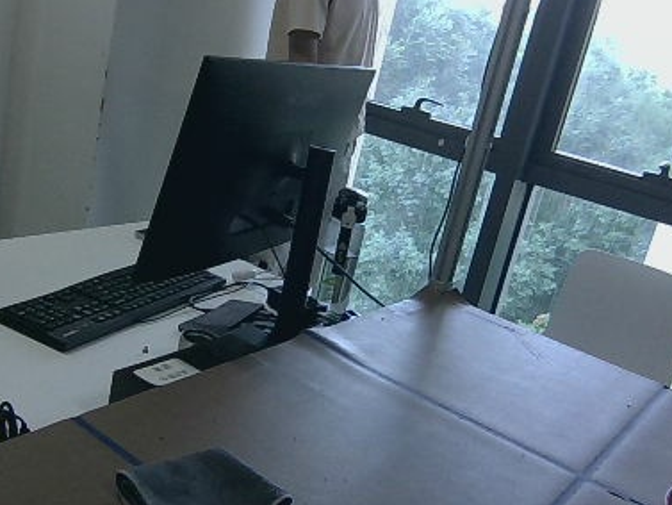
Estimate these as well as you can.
Distance from camera to the spot at (164, 257): does it exceed 200 cm? Return a boolean.
=> False
Of the two, the spot at (246, 334) and the spot at (107, 400), which one is farther back?
=> The spot at (246, 334).
Which has the larger depth value, the spot at (380, 377) or the spot at (32, 68)?
=> The spot at (32, 68).
Estimate how far from the lens the spot at (373, 364) is.
=> Around 112.4 cm.
